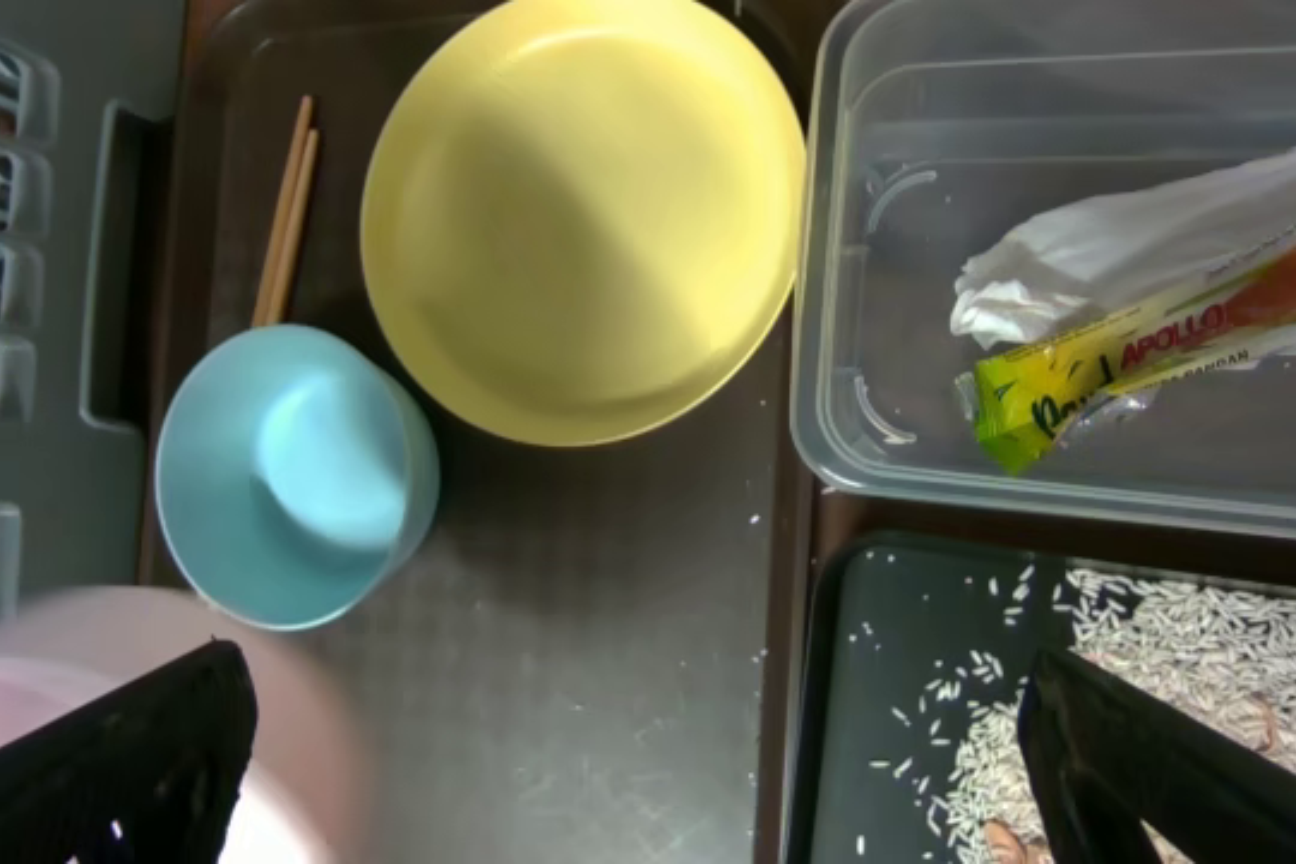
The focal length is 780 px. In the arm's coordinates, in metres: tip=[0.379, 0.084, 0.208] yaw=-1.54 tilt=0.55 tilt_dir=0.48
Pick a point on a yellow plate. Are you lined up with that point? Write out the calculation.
Yellow plate: at (582, 193)
Spot straight below the gripper: (769, 554)
Error right in the image ~ -0.075 m
Error up in the image ~ 0.147 m
Image right, in the arm's axes = (cos(yaw), sin(yaw)) = (cos(-1.54), sin(-1.54)) = (0.031, -1.000)
Image up, in the arm's axes = (-sin(yaw), cos(yaw)) = (1.000, 0.031)
Move = error right * image right + error up * image up = -0.075 * (0.031, -1.000) + 0.147 * (1.000, 0.031) = (0.145, 0.080) m
New position = tip + move = (0.379, 0.084) + (0.145, 0.080) = (0.524, 0.164) m
Distance to move = sqrt(0.145**2 + 0.080**2) = 0.166 m
Lined up (within 0.02 m)? 0.166 >= 0.02, so no
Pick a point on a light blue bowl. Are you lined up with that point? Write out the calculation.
Light blue bowl: at (294, 464)
Spot straight below the gripper: (769, 554)
Error right in the image ~ -0.214 m
Error up in the image ~ 0.034 m
Image right, in the arm's axes = (cos(yaw), sin(yaw)) = (cos(-1.54), sin(-1.54)) = (0.031, -1.000)
Image up, in the arm's axes = (-sin(yaw), cos(yaw)) = (1.000, 0.031)
Move = error right * image right + error up * image up = -0.214 * (0.031, -1.000) + 0.034 * (1.000, 0.031) = (0.027, 0.215) m
New position = tip + move = (0.379, 0.084) + (0.027, 0.215) = (0.406, 0.299) m
Distance to move = sqrt(0.027**2 + 0.215**2) = 0.217 m
Lined up (within 0.02 m)? 0.217 >= 0.02, so no
